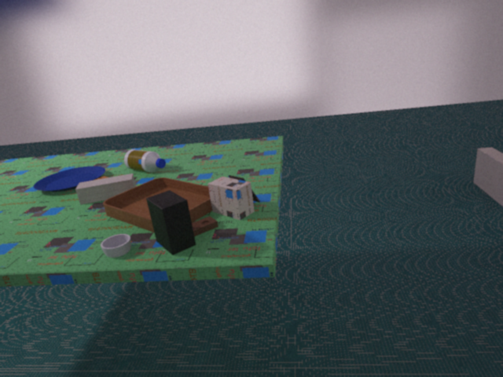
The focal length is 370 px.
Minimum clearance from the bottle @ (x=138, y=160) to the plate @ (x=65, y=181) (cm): 6.5
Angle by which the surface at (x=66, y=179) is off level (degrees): 2
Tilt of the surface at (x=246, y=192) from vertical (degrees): 0
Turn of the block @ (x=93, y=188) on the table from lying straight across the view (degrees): 13
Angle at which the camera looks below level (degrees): 22
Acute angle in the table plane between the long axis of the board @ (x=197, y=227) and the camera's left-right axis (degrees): 35
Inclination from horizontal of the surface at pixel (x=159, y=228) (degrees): 90
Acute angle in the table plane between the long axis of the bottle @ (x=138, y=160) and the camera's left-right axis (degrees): 34
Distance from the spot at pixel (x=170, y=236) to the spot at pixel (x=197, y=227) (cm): 8.8
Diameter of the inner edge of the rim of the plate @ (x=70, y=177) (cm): 21.1
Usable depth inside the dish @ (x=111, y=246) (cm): 2.1
